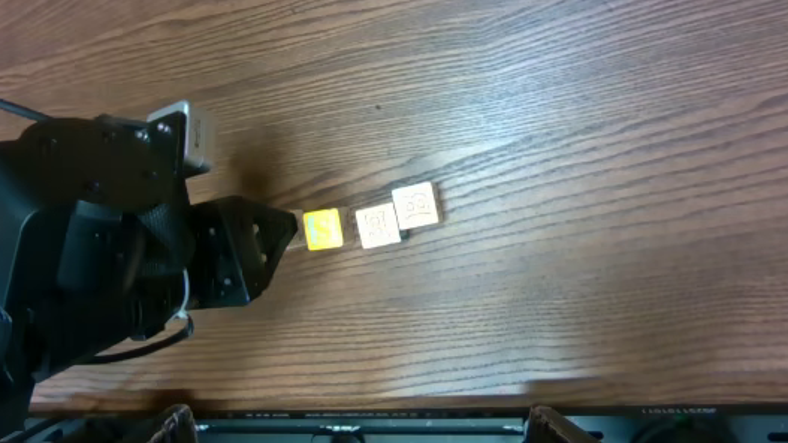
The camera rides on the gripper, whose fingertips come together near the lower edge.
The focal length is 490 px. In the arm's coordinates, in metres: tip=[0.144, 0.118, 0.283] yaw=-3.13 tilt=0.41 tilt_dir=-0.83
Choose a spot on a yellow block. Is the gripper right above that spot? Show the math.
Yellow block: pixel (320, 220)
Where the gripper would land: (464, 254)
Gap right in the picture ≈ -0.110 m
Gap up in the picture ≈ 0.024 m
Picture right, in the arm's axes = (cos(yaw), sin(yaw)) = (cos(-3.13), sin(-3.13)) = (-1.000, -0.012)
Picture up, in the arm's axes = (-sin(yaw), cos(yaw)) = (0.012, -1.000)
Move = gap right · picture right + gap up · picture up = -0.110 · (-1.000, -0.012) + 0.024 · (0.012, -1.000) = (0.110, -0.023) m
Target = tip + move = (0.144, 0.118) + (0.110, -0.023) = (0.254, 0.095) m
Distance to move = √(0.110² + (-0.023)²) = 0.112 m
Lined up (within 0.02 m)? 0.112 ≥ 0.02, so no
